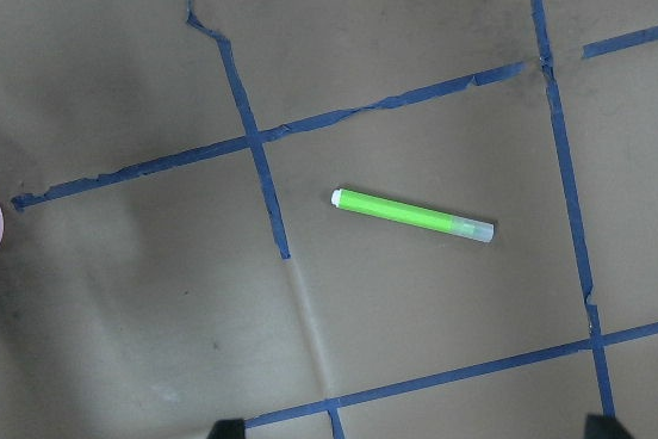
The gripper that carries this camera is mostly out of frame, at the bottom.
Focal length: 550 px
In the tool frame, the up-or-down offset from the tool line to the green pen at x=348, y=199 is 5.6 centimetres up.
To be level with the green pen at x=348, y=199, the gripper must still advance 28.7 centimetres.
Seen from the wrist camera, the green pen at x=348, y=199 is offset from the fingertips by 3.1 centimetres to the left.
